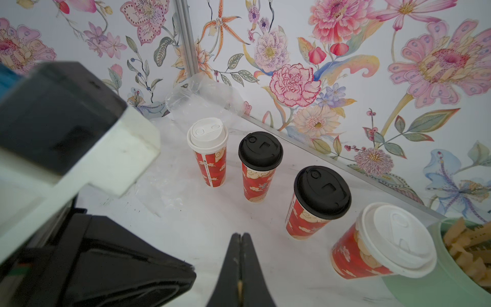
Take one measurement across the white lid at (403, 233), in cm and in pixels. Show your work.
True span ≈ 8.3 cm
Opposite edges: (377, 260), (418, 219)
Span in pixels = √((418 − 377)² + (260 − 219)²) = 58 px
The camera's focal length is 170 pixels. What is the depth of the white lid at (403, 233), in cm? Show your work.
Distance = focal length × true span ÷ span in pixels = 170 × 8.3 ÷ 58 = 24.3 cm
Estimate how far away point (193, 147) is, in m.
0.348
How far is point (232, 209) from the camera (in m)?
0.439
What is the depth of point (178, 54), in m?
0.687
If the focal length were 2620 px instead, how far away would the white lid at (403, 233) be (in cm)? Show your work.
Distance = focal length × true span ÷ span in pixels = 2620 × 8.3 ÷ 58 = 374.9 cm
